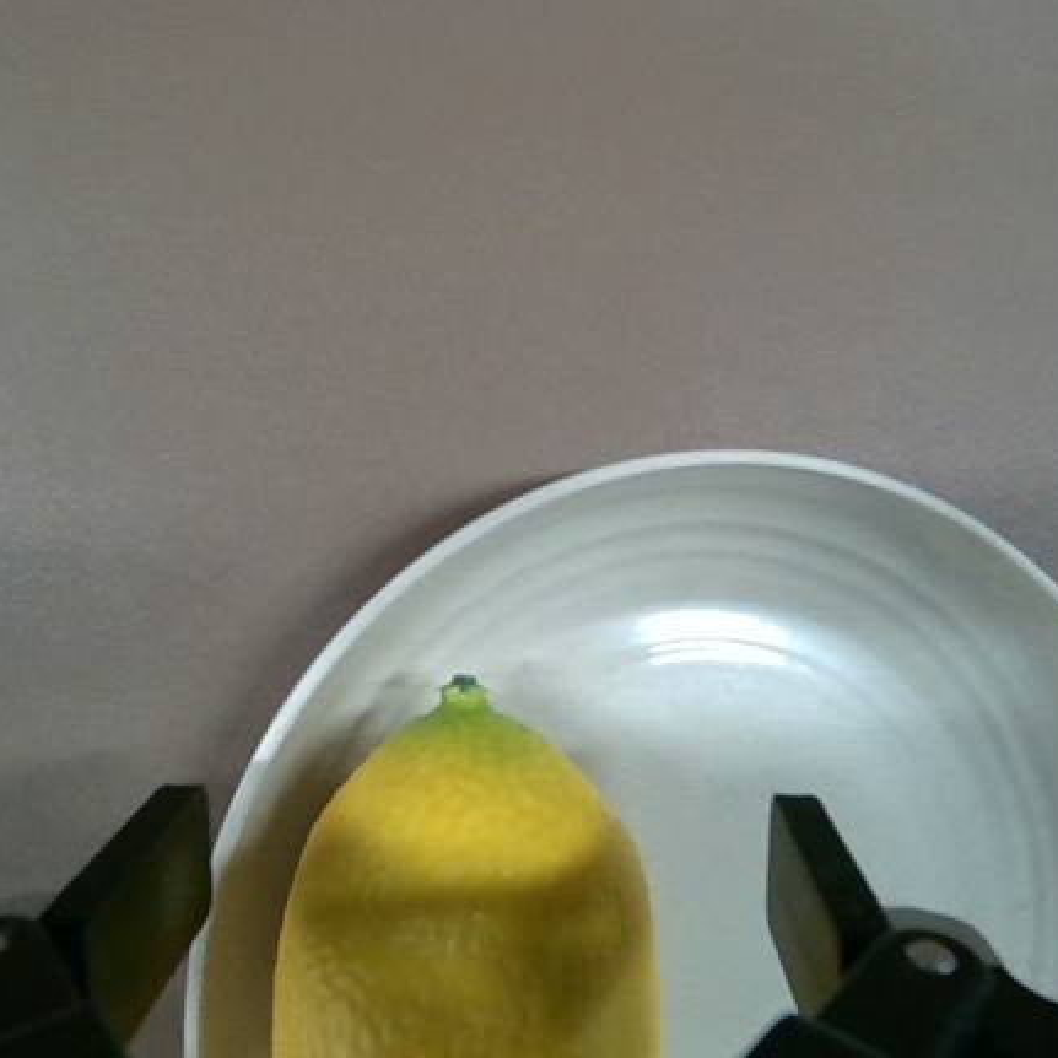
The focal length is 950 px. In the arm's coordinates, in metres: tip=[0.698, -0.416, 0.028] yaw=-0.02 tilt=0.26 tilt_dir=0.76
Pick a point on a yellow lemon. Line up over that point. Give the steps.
Yellow lemon: pixel (470, 909)
Spot straight below the gripper: (490, 839)
Offset right in the image ≈ -0.007 m
Offset up in the image ≈ -0.001 m
Image right, in the arm's axes = (cos(yaw), sin(yaw)) = (cos(-0.02), sin(-0.02)) = (1.000, -0.020)
Image up, in the arm's axes = (-sin(yaw), cos(yaw)) = (0.020, 1.000)
Move = offset right × image right + offset up × image up = -0.007 × (1.000, -0.020) + (-0.001) × (0.020, 1.000) = (-0.007, -0.001) m
New position = tip + move = (0.698, -0.416) + (-0.007, -0.001) = (0.691, -0.417) m
Distance to move = √((-0.007)² + (-0.001)²) = 0.007 m
Lined up before moving (within 0.02 m)? 0.007 < 0.02, so yes
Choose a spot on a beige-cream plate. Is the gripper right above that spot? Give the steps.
Beige-cream plate: pixel (889, 666)
Spot straight below the gripper: (490, 839)
Offset right in the image ≈ 0.086 m
Offset up in the image ≈ 0.025 m
Image right, in the arm's axes = (cos(yaw), sin(yaw)) = (cos(-0.02), sin(-0.02)) = (1.000, -0.020)
Image up, in the arm's axes = (-sin(yaw), cos(yaw)) = (0.020, 1.000)
Move = offset right × image right + offset up × image up = 0.086 × (1.000, -0.020) + 0.025 × (0.020, 1.000) = (0.086, 0.023) m
New position = tip + move = (0.698, -0.416) + (0.086, 0.023) = (0.784, -0.393) m
Distance to move = √(0.086² + 0.023²) = 0.089 m
Lined up (within 0.02 m)? 0.089 ≥ 0.02, so no
